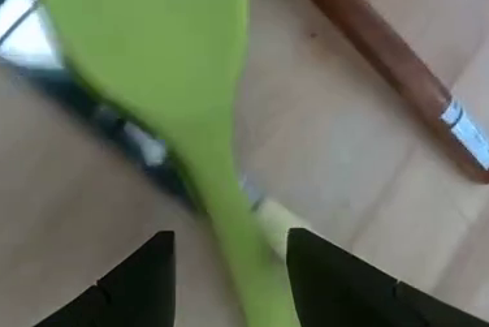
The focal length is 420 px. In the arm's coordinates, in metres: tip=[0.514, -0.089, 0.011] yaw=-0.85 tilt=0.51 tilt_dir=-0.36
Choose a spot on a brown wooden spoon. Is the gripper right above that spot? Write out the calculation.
Brown wooden spoon: at (381, 48)
Where the gripper would land: (228, 242)
Offset right in the image ≈ 0.051 m
Offset up in the image ≈ 0.052 m
Image right, in the arm's axes = (cos(yaw), sin(yaw)) = (cos(-0.85), sin(-0.85)) = (0.660, -0.751)
Image up, in the arm's axes = (-sin(yaw), cos(yaw)) = (0.751, 0.660)
Move = offset right × image right + offset up × image up = 0.051 × (0.660, -0.751) + 0.052 × (0.751, 0.660) = (0.073, -0.004) m
Target = tip + move = (0.514, -0.089) + (0.073, -0.004) = (0.587, -0.093) m
Length of the move = √(0.073² + (-0.004)²) = 0.073 m
Lined up (within 0.02 m)? 0.073 ≥ 0.02, so no
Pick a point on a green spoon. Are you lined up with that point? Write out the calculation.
Green spoon: at (159, 9)
Where the gripper would land: (228, 242)
Offset right in the image ≈ -0.020 m
Offset up in the image ≈ 0.055 m
Image right, in the arm's axes = (cos(yaw), sin(yaw)) = (cos(-0.85), sin(-0.85)) = (0.660, -0.751)
Image up, in the arm's axes = (-sin(yaw), cos(yaw)) = (0.751, 0.660)
Move = offset right × image right + offset up × image up = -0.020 × (0.660, -0.751) + 0.055 × (0.751, 0.660) = (0.028, 0.051) m
Target = tip + move = (0.514, -0.089) + (0.028, 0.051) = (0.542, -0.038) m
Length of the move = √(0.028² + 0.051²) = 0.058 m
Lined up (within 0.02 m)? 0.058 ≥ 0.02, so no
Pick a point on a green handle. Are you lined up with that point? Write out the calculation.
Green handle: at (233, 255)
Where the gripper would land: (228, 242)
Offset right in the image ≈ 0.003 m
Offset up in the image ≈ -0.004 m
Image right, in the arm's axes = (cos(yaw), sin(yaw)) = (cos(-0.85), sin(-0.85)) = (0.660, -0.751)
Image up, in the arm's axes = (-sin(yaw), cos(yaw)) = (0.751, 0.660)
Move = offset right × image right + offset up × image up = 0.003 × (0.660, -0.751) + (-0.004) × (0.751, 0.660) = (-0.001, -0.005) m
Target = tip + move = (0.514, -0.089) + (-0.001, -0.005) = (0.513, -0.094) m
Length of the move = √((-0.001)² + (-0.005)²) = 0.005 m
Lined up (within 0.02 m)? 0.005 < 0.02, so yes
